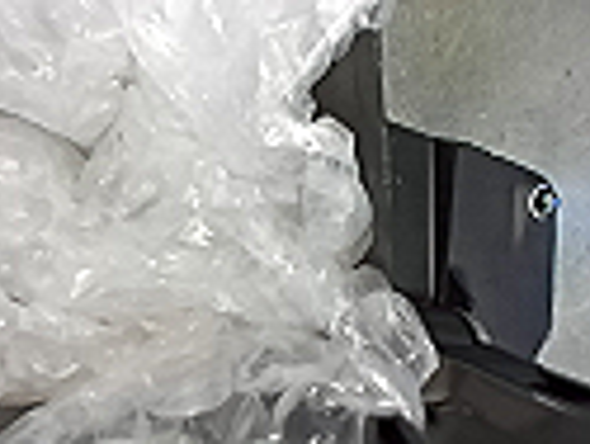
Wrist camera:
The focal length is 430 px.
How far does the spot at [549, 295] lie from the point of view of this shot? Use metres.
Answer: 0.65
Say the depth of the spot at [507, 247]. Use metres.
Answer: 0.62
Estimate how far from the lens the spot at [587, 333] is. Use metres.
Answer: 1.15
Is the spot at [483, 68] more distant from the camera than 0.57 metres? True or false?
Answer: true
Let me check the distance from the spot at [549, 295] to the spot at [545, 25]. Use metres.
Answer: 0.77
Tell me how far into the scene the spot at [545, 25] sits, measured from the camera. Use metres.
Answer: 1.05
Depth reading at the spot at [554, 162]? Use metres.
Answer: 1.08
